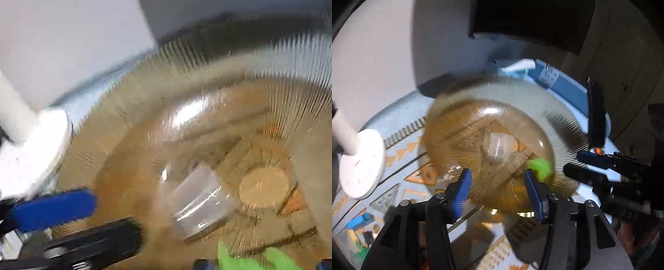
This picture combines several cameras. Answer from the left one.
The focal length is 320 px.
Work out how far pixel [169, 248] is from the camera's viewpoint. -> Approx. 8.5 in.
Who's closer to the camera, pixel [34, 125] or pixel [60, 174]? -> Pixel [60, 174].
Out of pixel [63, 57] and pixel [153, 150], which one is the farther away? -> Pixel [63, 57].
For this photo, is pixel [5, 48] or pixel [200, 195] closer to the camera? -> Pixel [200, 195].
